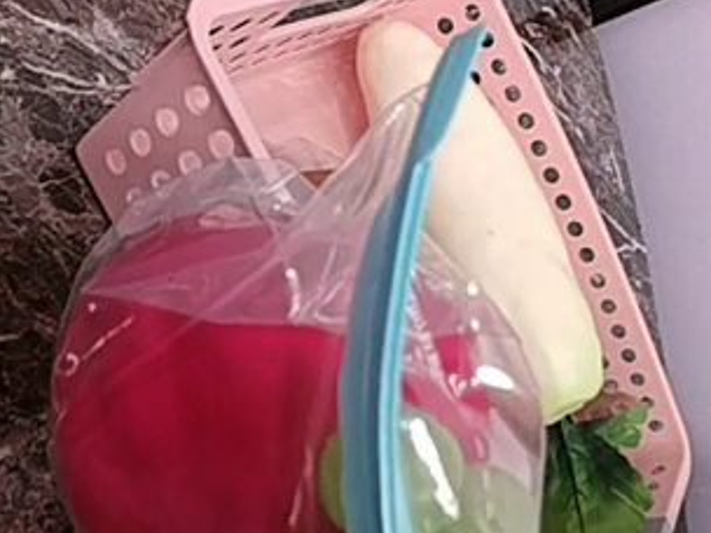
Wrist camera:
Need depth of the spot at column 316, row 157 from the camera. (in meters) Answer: 0.360 m
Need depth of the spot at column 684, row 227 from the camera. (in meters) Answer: 0.748 m
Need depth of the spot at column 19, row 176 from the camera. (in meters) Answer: 0.248 m
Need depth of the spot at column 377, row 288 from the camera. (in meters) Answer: 0.092 m
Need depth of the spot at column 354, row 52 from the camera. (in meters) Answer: 0.389 m
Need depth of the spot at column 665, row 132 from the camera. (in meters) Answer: 0.786 m
